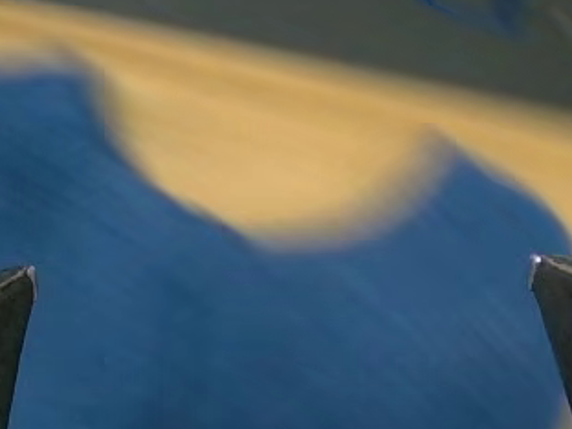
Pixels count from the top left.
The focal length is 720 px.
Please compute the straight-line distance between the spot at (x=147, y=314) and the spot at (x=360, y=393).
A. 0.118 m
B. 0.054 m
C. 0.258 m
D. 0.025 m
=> B
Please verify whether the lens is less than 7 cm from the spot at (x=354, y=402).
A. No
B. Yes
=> A
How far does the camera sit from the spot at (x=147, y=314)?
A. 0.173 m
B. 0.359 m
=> A
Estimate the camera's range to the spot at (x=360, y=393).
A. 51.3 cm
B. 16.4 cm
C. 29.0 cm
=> B
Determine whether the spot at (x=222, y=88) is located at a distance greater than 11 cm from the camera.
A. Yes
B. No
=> A
